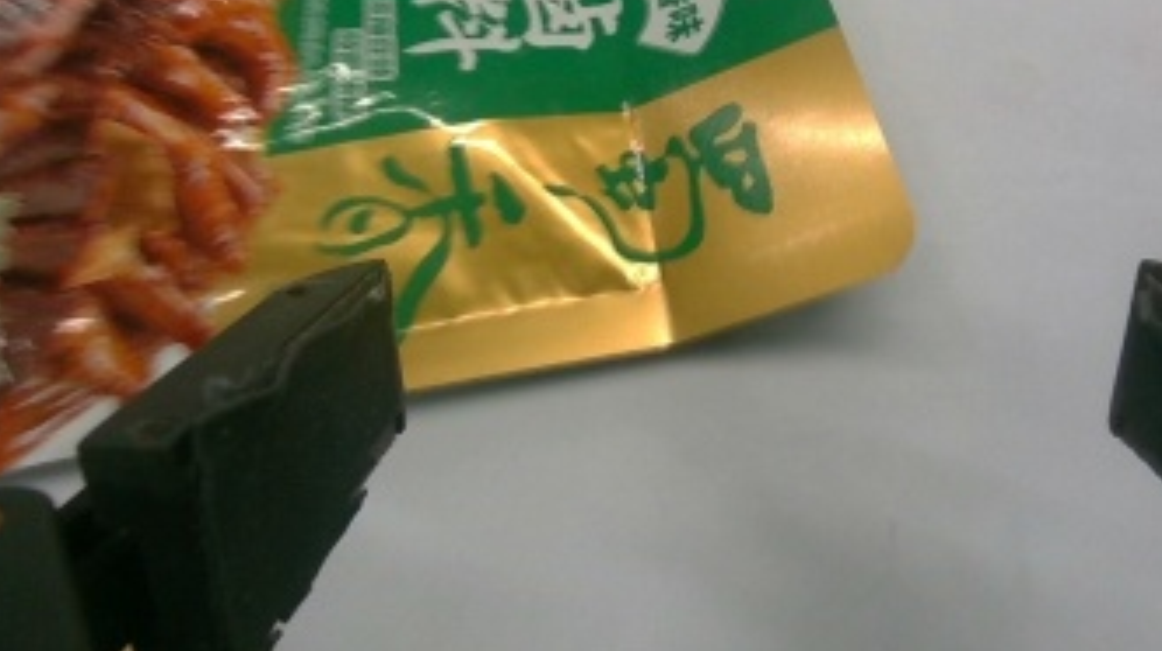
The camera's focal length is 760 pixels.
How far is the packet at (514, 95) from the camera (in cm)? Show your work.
Actual size ≈ 16.6 cm
Edge pixels: (118, 162), (843, 41)
Size in the image = sqrt((843 - 118)^2 + (162 - 41)^2) = 735 px
Distance from the camera = focal length * actual size / size in the image = 760 * 16.6 / 735 = 17.2 cm
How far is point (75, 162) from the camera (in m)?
0.171
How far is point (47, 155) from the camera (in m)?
0.172
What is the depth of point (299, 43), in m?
0.186
